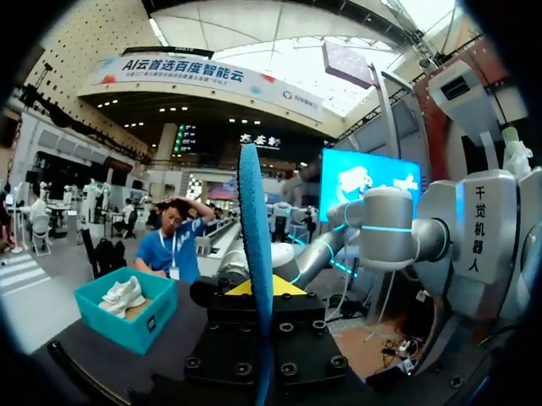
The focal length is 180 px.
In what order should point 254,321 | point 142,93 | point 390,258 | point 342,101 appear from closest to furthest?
point 254,321
point 390,258
point 142,93
point 342,101

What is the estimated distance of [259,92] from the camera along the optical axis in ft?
17.011

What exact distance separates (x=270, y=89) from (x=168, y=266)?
243.56 inches

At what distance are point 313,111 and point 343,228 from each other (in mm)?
6297

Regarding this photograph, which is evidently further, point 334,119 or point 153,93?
point 334,119

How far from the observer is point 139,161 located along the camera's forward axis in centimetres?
598.0

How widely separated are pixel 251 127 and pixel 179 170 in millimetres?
3245

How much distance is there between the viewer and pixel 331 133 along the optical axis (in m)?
5.947

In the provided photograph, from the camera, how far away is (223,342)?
5.7 cm

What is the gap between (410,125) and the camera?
180.0 centimetres

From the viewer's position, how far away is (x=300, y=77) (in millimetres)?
4707

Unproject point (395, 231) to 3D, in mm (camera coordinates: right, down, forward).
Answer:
(249, 48, 290)

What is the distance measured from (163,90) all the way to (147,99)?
0.821 metres

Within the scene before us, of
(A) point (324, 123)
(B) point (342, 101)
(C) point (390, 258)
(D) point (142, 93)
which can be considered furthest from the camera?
(A) point (324, 123)

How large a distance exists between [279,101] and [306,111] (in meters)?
0.996

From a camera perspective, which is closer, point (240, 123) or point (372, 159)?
point (372, 159)

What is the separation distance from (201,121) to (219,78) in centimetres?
207.6

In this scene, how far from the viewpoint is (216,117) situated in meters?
6.082

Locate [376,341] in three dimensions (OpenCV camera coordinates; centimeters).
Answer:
(108.9, 136.5, 118.5)

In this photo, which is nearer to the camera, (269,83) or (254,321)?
(254,321)

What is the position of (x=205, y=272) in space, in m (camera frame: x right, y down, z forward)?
(-0.850, 0.873, 2.167)

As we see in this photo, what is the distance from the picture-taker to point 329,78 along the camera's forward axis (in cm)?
427.5

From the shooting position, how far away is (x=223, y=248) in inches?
120.39
